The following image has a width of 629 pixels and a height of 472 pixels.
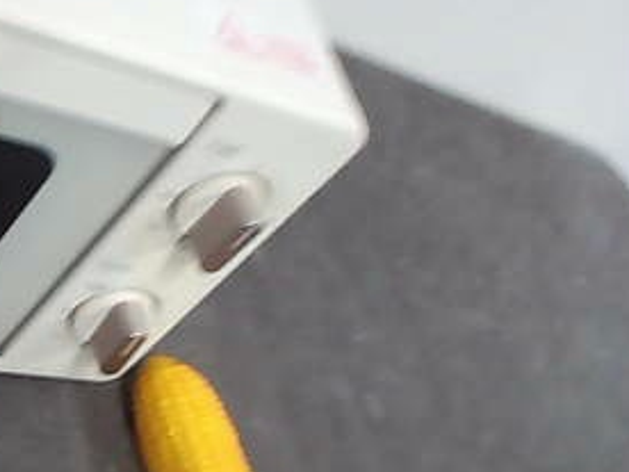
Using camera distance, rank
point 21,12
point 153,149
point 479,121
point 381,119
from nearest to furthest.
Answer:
point 21,12
point 153,149
point 381,119
point 479,121

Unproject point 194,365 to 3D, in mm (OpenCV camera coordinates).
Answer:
(-63, 69, 543)

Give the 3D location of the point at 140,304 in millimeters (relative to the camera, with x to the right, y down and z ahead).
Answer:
(-69, 27, 405)

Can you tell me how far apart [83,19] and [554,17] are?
729mm

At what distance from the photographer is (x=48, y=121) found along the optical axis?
0.310 m

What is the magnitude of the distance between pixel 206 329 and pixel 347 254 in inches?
6.50

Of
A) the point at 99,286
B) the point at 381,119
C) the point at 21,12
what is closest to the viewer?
the point at 21,12

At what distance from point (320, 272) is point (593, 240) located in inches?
15.57

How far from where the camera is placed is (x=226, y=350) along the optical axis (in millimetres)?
569

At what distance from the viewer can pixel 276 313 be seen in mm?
618

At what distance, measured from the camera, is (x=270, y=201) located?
1.226 feet

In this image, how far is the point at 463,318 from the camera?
2.475ft

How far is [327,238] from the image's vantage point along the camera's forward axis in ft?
2.303

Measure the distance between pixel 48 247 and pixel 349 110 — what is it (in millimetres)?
116

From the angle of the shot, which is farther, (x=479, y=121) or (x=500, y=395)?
(x=479, y=121)

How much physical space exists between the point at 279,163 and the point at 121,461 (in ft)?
0.618

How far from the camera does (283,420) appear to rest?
56.3 cm

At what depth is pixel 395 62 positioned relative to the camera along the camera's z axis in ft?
3.072

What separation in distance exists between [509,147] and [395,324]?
1.164 ft

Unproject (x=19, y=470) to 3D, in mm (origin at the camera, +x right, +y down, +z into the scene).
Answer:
(-126, 101, 428)

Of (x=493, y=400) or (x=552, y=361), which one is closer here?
(x=493, y=400)

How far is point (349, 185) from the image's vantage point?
764 millimetres

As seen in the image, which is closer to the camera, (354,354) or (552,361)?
(354,354)
